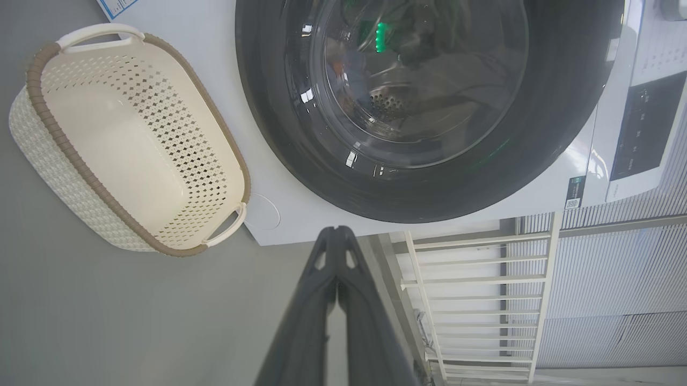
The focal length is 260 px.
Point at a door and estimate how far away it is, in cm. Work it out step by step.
Location: (558, 134)
Endpoints: (251, 111), (591, 111)
Span in pixels = 591 - 251 = 340 px
True span ≈ 44.2 cm
Distance from the camera = focal length × true span / span in pixels = 260 × 44.2 / 340 = 33.8 cm
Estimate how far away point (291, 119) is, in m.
0.397
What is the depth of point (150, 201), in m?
0.440
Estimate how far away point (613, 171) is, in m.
0.371
